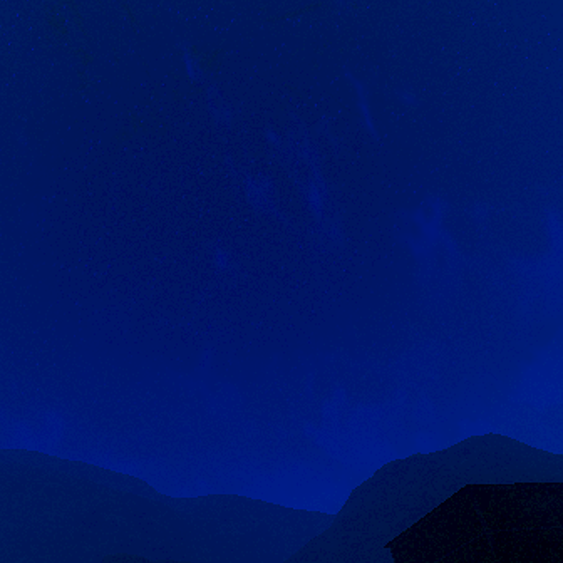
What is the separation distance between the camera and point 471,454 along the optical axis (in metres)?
73.6

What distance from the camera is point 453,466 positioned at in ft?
230

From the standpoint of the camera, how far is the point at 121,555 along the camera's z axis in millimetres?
57830

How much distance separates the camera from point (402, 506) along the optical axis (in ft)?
213

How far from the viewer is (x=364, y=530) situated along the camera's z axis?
6552 cm

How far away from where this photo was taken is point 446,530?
26228 millimetres

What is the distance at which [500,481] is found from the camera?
203 feet

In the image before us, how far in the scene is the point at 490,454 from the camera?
73944 mm

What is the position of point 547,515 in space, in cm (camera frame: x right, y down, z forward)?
(1270, 1154, 2564)

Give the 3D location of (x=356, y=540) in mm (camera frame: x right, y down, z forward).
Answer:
(9219, 33258, 65061)

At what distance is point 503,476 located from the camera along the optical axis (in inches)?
2459

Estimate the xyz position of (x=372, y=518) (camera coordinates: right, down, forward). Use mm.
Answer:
(11474, 30961, 66428)
